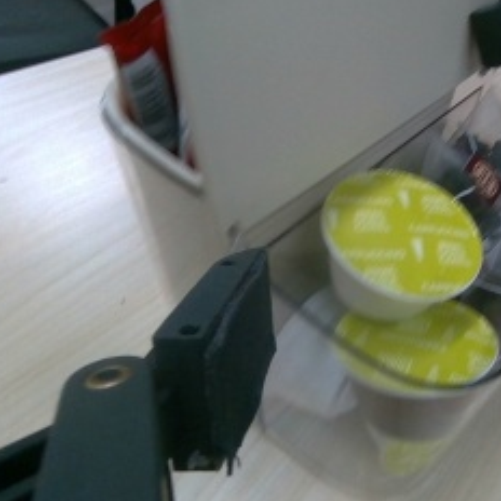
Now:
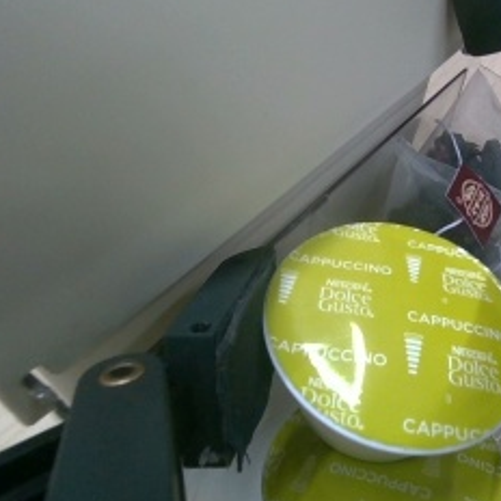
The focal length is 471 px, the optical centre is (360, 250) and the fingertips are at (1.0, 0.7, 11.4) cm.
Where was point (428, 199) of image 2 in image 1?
[451, 176]
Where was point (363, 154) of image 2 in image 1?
[406, 139]
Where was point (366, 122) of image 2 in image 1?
[406, 121]
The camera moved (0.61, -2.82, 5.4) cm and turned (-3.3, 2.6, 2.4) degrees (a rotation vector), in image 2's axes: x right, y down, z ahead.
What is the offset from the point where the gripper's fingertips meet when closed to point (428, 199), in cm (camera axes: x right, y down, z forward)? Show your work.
Match in image 1: (451, 176)
Lens distortion: small
With the camera's turn undone = (451, 176) rotated by (3.3, -2.6, -2.4) degrees = (426, 145)
Parallax in y = 145 - 199 = -54 px
Pixels from centre = 145 - 250 = -105 px
Depth = (focal length · move down - pixels from centre · move ahead) / parallax = (471 · (-2.82) - (-105) · 5.4) / (-54) = (-1328.22 - (-567)) / (-54) = -761.22 / (-54) = 14.1 cm
Right of the camera = (x - centre x) · depth / focal length = (428 - 360) · 14.1 / 471 = 2.0 cm
Down from the camera = (y - centre y) · depth / focal length = (199 - 250) · 14.1 / 471 = -1.5 cm
Offset = (right, down, depth) - fingertips = (2.0, -1.5, 14.1) - (1.0, 0.7, 11.4) = (1.0, -2.2, 2.7) cm
Between the fingers? no
